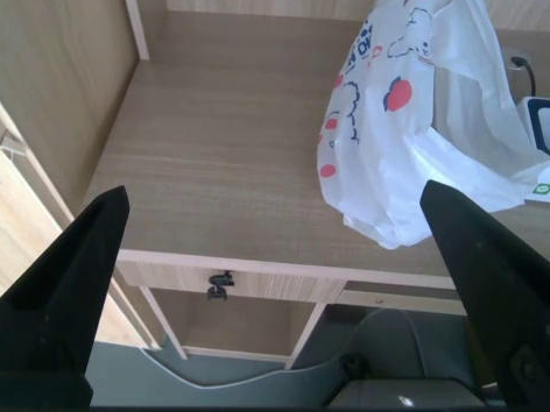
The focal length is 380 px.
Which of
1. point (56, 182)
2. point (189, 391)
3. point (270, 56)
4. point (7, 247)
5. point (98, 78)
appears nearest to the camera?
point (56, 182)

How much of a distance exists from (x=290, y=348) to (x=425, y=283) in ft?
1.90

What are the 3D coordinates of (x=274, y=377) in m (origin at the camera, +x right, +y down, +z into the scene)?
(-0.004, 0.455, 1.011)

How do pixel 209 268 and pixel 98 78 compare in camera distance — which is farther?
pixel 98 78

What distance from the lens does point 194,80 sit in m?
0.57

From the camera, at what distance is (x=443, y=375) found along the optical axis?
3.481ft

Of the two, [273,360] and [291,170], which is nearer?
[291,170]

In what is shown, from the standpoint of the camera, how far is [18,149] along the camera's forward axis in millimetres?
354

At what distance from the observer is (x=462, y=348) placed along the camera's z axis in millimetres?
1107

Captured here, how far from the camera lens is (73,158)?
450mm

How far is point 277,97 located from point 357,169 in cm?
23.9

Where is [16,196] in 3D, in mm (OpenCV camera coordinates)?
(-291, -11, 405)

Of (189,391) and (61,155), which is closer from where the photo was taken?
(61,155)

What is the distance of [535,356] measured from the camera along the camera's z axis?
0.08 meters

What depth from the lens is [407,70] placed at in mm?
327

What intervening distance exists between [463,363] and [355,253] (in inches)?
33.98

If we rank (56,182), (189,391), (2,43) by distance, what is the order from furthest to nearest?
(189,391), (56,182), (2,43)

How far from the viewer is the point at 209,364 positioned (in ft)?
3.32

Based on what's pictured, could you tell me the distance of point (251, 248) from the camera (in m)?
0.42

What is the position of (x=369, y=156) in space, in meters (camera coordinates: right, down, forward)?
(0.083, -0.044, 0.354)

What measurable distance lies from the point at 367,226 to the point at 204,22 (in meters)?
0.49

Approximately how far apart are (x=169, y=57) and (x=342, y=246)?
1.325 ft

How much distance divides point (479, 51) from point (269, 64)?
0.927ft
